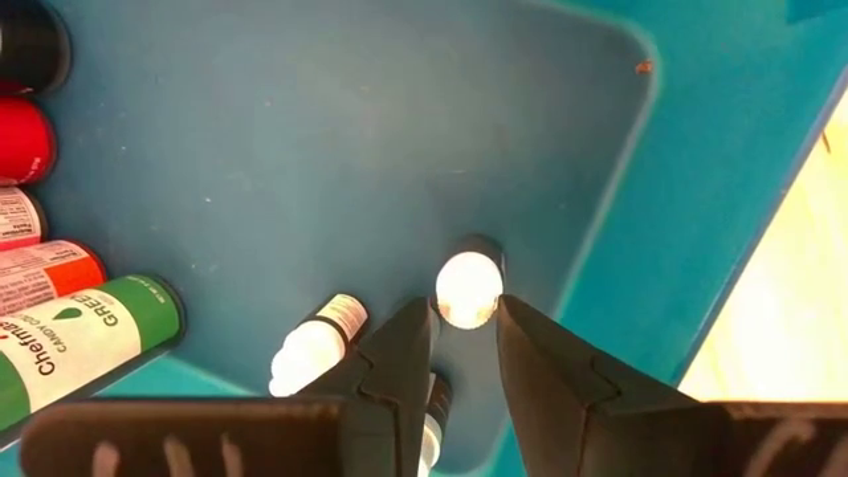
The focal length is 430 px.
Q1. How far left or right should I steer the arm to line up with the green bottle near column 81, row 347?
A1. Left 11.6 cm.

Q2. Current distance from fingertips to the teal tray near column 396, row 119?
A2. About 6.9 cm.

Q3. How far forward along the gripper's axis does the green bottle near column 81, row 347 sit relative to the gripper's fingertips?
A3. About 1.4 cm.

